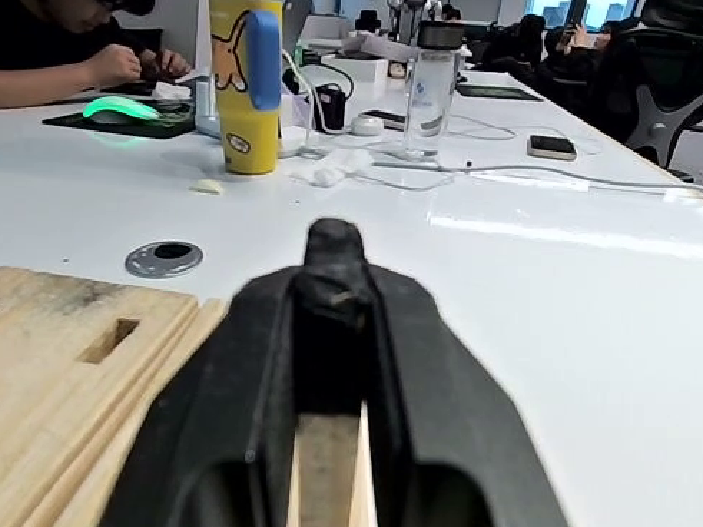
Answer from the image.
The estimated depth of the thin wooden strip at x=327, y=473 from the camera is 8.9 centimetres.
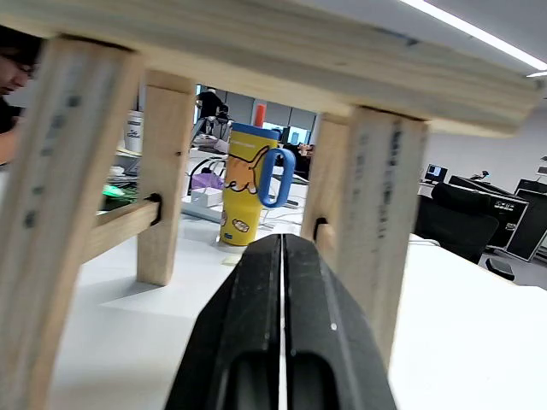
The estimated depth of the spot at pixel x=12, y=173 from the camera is 10.5 centimetres.
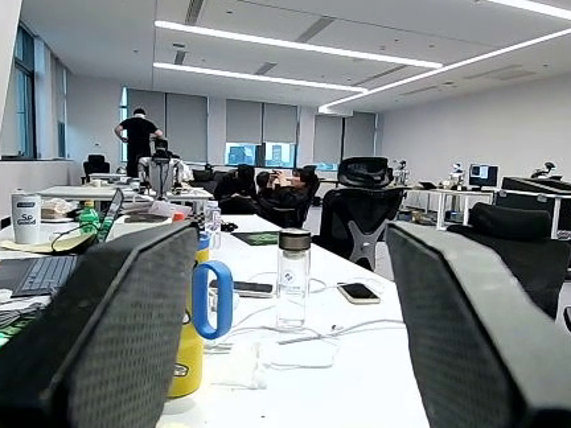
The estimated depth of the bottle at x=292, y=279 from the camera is 73.4 centimetres.
